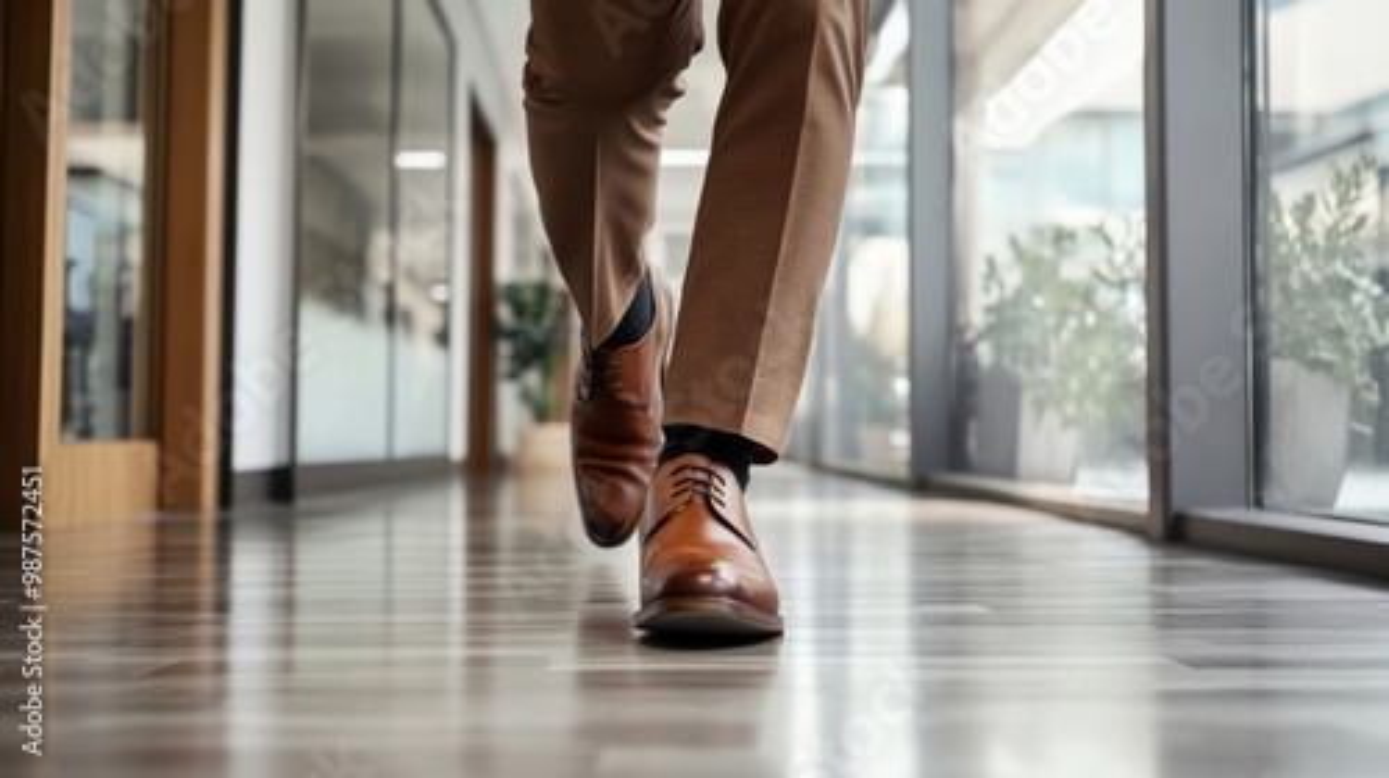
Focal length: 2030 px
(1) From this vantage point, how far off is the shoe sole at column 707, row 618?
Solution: 1.65 meters.
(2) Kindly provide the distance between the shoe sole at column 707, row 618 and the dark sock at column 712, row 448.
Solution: 0.17 meters
